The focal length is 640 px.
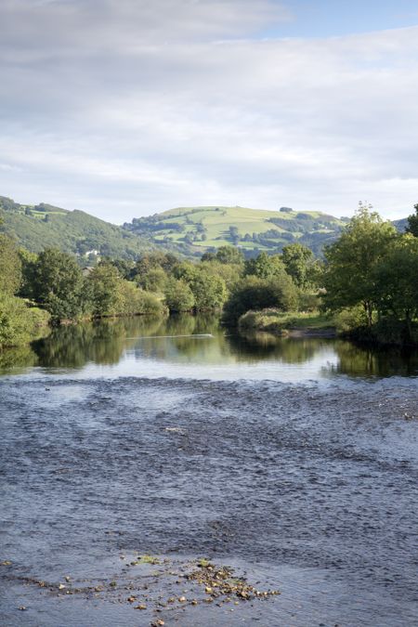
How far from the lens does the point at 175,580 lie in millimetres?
15672

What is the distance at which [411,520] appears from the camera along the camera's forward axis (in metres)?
19.1

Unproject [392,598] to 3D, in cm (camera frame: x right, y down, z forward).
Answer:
(424, 659, 1478)

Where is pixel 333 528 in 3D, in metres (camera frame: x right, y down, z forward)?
(3.67, 6.30, 18.80)

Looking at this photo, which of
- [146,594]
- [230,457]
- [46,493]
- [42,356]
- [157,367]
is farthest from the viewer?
[42,356]

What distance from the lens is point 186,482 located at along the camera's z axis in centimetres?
2317

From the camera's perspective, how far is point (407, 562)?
1652 cm

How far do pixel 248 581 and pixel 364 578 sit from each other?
2.88 meters

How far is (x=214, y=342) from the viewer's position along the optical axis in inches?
2958

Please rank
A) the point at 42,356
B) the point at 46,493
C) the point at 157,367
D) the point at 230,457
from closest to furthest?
the point at 46,493, the point at 230,457, the point at 157,367, the point at 42,356

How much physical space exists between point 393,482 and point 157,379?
26.4m

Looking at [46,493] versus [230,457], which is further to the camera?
[230,457]

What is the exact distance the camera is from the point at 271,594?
15023 millimetres

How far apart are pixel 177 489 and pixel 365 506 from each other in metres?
6.42

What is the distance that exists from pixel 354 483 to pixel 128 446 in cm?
1030

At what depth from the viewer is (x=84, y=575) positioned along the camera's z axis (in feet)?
52.7

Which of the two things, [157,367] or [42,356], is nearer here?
[157,367]

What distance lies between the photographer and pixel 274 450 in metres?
27.2

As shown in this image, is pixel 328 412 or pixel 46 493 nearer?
pixel 46 493

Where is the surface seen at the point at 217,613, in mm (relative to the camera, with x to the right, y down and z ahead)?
(195, 6631, 14141)

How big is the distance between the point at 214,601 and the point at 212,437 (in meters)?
14.9

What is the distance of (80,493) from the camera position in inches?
872

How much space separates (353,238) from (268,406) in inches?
1623
